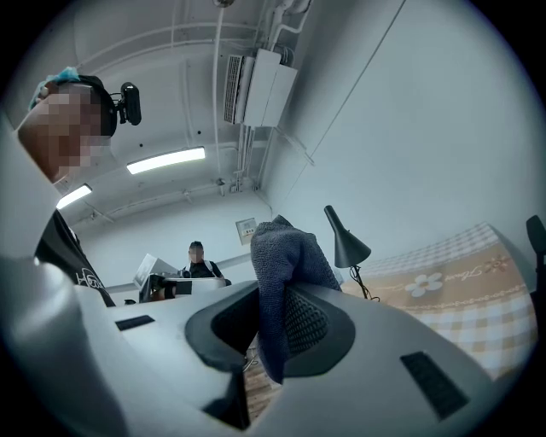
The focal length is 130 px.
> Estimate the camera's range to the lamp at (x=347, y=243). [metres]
0.418 metres.
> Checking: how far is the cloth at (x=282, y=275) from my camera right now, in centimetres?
9.1 centimetres.
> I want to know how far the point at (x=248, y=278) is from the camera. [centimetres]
259.2 centimetres.
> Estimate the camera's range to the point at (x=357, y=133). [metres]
0.944 metres.
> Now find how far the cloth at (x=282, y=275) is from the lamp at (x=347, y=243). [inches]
16.7 inches.
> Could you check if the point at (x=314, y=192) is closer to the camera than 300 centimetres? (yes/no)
Yes.
